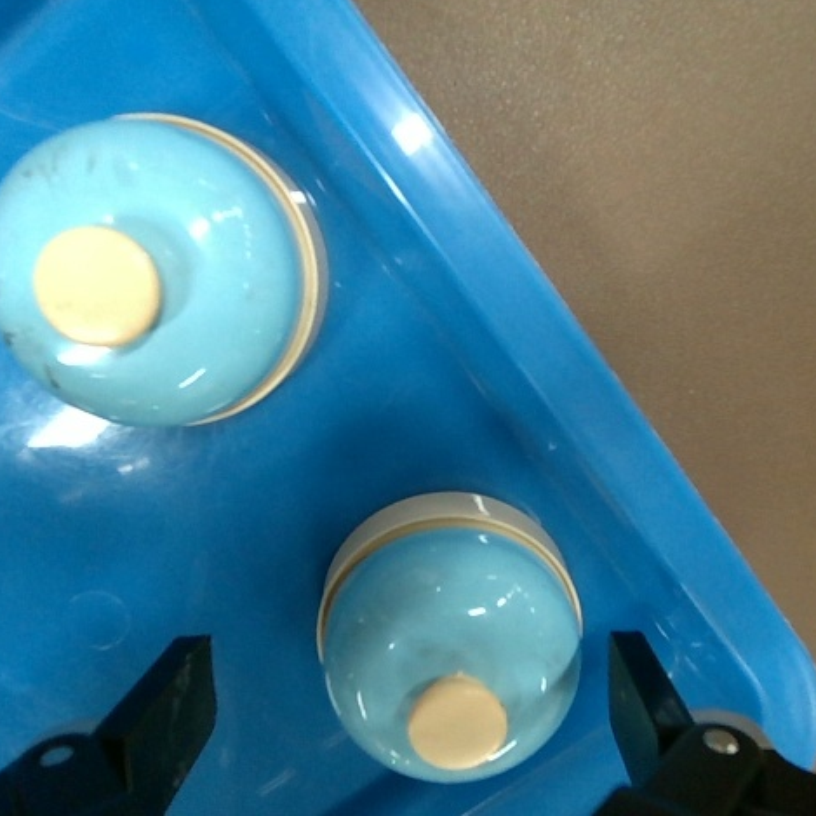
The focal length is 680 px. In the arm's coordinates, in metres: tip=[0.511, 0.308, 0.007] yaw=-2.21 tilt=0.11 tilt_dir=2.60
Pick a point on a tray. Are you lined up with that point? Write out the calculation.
Tray: pixel (65, 538)
Spot straight below the gripper: (410, 646)
Gap right in the picture ≈ -0.085 m
Gap up in the picture ≈ 0.026 m
Picture right, in the arm's axes = (cos(yaw), sin(yaw)) = (cos(-2.21), sin(-2.21)) = (-0.597, -0.803)
Picture up, in the arm's axes = (-sin(yaw), cos(yaw)) = (0.803, -0.597)
Move = gap right · picture right + gap up · picture up = -0.085 · (-0.597, -0.803) + 0.026 · (0.803, -0.597) = (0.072, 0.053) m
Goal = tip + move = (0.511, 0.308) + (0.072, 0.053) = (0.583, 0.361) m
Distance to move = √(0.072² + 0.053²) = 0.089 m
Lined up (within 0.02 m)? 0.089 ≥ 0.02, so no
